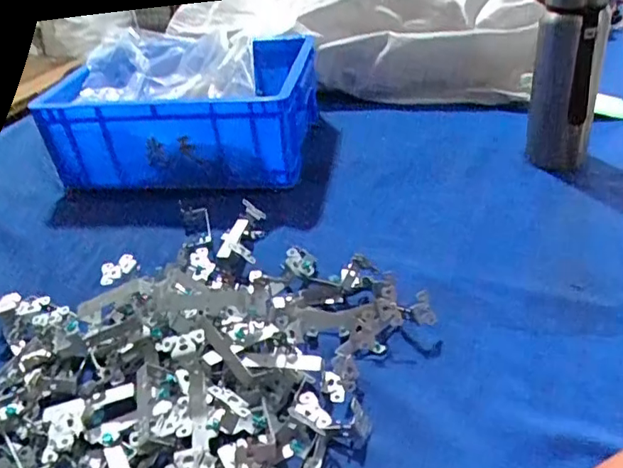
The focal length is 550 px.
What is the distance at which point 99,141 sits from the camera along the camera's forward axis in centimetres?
69.3

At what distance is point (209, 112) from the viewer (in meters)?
0.63

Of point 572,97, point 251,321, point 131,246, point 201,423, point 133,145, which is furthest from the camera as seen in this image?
point 572,97

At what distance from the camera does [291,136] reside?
679 mm

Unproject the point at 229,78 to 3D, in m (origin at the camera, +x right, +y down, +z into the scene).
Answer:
(-0.104, -0.197, 0.701)

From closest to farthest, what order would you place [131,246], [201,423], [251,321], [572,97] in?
[201,423] < [251,321] < [131,246] < [572,97]

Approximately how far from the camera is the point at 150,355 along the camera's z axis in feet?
1.52

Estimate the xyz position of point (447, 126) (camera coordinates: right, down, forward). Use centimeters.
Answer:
(21.8, -17.2, 88.1)

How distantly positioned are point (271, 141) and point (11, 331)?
0.34 m

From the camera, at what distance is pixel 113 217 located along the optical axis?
2.199ft

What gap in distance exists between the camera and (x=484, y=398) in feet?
1.43

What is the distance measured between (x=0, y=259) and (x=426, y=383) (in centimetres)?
48.6

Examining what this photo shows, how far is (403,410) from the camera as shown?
0.43 metres

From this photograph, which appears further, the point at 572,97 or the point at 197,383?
the point at 572,97

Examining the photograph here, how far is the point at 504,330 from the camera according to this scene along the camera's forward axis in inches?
19.16

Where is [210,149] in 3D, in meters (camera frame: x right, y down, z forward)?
(-0.125, -0.104, 0.684)

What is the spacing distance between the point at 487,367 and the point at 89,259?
43.4 centimetres

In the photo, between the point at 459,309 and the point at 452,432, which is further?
the point at 459,309

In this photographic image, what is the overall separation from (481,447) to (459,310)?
5.38 inches

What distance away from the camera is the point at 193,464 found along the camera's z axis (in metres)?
0.36

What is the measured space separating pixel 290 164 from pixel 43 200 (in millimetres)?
318

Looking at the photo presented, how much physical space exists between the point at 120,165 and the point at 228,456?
45.4cm

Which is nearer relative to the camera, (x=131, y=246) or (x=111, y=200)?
(x=131, y=246)
